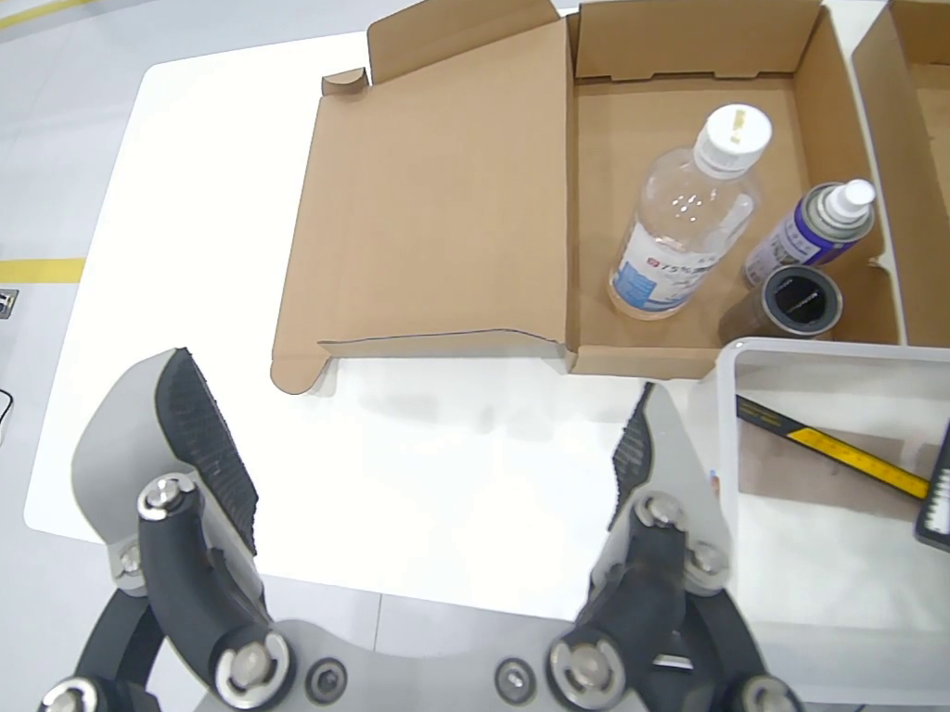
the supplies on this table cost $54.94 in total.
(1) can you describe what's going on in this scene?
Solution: a two-fingered gripper is held over a white table with nothing between its fingers. a cardboard box on the table holds a clear bottle, a spray can and a dark canister. next to it is a pale plastic bin with a black and yellow tool inside.
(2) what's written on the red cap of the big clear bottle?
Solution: the cap is actually white, and it just has a yellowish mark on top rather than any readable writing.
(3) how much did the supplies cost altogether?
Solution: $54.94 in total
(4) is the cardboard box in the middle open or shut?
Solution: it's open, with its lid folded out to the left.
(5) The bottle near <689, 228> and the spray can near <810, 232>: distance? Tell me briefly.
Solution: It's about 10.6 cm.
